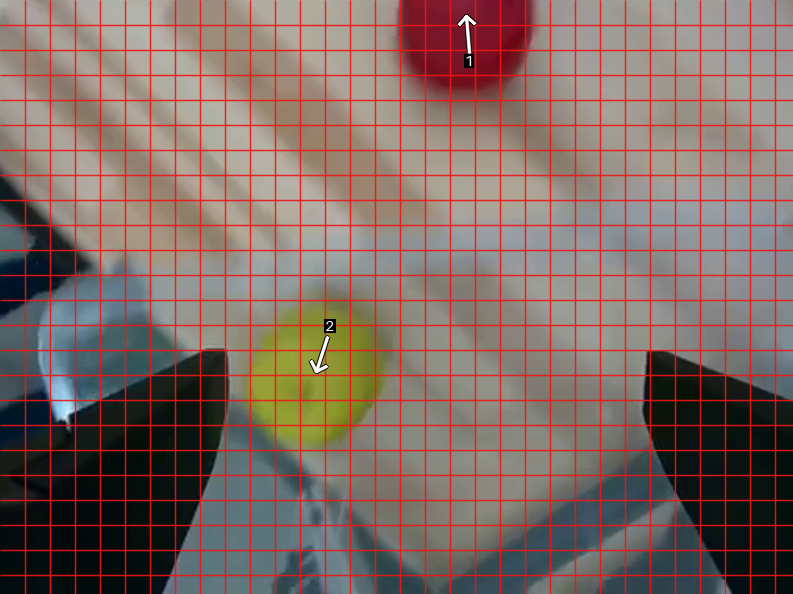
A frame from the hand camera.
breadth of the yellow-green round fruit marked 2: 7.6 cm
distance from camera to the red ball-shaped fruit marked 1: 24.0 cm
